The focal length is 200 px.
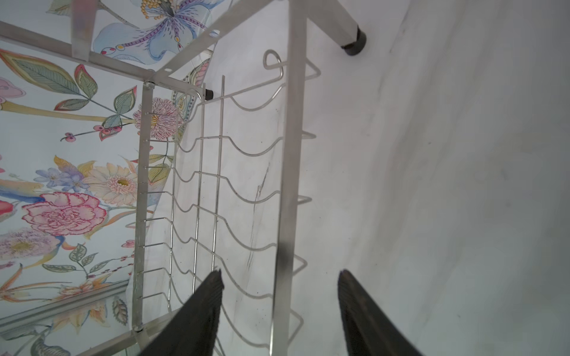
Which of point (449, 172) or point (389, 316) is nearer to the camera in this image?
point (449, 172)

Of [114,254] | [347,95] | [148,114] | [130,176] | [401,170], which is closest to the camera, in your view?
[401,170]

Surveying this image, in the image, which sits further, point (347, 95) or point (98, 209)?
point (98, 209)

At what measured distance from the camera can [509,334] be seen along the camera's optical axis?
0.321ft

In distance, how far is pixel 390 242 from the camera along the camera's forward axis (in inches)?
5.29

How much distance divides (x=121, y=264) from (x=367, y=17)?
0.918 meters

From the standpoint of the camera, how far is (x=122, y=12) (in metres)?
0.275

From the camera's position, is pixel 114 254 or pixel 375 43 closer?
pixel 375 43

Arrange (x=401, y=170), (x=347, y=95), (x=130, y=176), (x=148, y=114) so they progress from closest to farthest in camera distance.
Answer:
1. (x=401, y=170)
2. (x=347, y=95)
3. (x=148, y=114)
4. (x=130, y=176)

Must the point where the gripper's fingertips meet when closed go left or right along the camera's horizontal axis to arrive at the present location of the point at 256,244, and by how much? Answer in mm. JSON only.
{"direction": "left", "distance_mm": 23}

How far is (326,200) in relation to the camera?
0.168 metres

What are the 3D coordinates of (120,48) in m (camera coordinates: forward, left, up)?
(0.301, 0.238, 0.170)

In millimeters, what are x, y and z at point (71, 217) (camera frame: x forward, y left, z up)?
(463, 479, -108)

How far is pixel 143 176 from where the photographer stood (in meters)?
0.259

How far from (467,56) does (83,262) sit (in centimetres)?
89.0

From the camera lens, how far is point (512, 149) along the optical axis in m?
0.098

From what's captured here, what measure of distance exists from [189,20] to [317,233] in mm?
355

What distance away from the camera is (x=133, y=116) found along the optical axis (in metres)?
0.375

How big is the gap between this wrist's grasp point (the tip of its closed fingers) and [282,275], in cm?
0.9

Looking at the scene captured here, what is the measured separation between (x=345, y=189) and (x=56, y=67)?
0.415 metres

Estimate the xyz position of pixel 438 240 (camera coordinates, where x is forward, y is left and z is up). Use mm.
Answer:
(117, -95, -39)

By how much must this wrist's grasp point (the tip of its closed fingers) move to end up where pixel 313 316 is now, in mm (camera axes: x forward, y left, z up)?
(81, -33, -72)

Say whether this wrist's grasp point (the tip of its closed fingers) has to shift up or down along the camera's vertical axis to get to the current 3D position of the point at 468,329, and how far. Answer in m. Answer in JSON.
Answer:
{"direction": "down", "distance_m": 0.031}

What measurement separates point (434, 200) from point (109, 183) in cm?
57.6

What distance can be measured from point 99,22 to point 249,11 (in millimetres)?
290

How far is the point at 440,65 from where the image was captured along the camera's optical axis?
11.8 cm

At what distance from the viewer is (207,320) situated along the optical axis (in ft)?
0.251
